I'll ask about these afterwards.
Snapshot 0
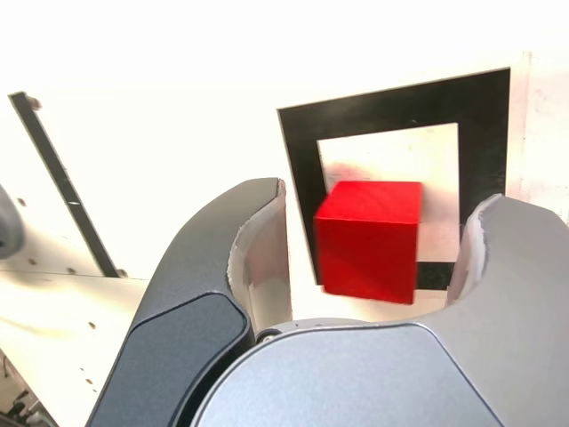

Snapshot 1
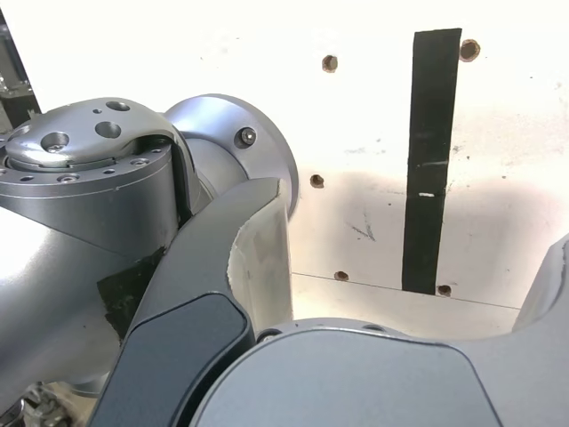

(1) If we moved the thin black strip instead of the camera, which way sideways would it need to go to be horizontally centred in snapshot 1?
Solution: Left
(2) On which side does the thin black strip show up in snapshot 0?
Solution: Left
